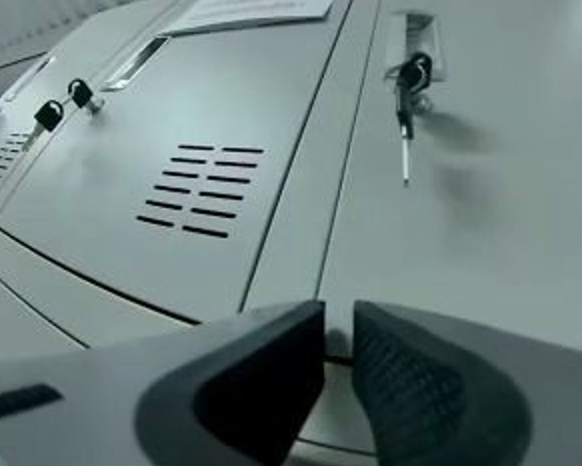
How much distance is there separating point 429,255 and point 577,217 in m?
0.079

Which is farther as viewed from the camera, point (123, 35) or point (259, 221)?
point (123, 35)

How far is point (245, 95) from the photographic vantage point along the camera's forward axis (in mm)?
207

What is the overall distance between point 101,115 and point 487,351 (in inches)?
12.68

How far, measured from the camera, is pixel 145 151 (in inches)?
8.08

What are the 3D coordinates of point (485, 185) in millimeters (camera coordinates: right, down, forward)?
(96, -20, 130)

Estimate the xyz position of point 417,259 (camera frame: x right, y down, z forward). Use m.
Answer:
(0.054, 0.013, 0.125)

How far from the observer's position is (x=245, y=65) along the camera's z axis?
228 millimetres

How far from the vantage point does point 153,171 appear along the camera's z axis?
0.633 ft

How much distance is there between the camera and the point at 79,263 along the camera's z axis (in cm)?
17.3

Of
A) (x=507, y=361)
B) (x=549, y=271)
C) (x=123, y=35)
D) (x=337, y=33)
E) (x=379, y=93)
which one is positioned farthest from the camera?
(x=123, y=35)

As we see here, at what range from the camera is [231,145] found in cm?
18.6

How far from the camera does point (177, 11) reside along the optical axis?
349 millimetres

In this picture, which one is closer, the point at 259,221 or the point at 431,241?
the point at 431,241

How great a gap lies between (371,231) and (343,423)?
0.259ft

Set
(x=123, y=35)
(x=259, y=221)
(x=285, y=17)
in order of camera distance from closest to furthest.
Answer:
(x=259, y=221), (x=285, y=17), (x=123, y=35)

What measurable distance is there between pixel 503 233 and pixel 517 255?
1.2cm

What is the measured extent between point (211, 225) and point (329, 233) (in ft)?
0.206

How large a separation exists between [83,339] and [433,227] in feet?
0.602

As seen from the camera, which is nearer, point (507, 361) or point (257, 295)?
point (507, 361)

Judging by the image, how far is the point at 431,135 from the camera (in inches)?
5.94

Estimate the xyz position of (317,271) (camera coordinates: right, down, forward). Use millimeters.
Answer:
(11, 17, 135)

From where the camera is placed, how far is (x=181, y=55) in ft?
0.879
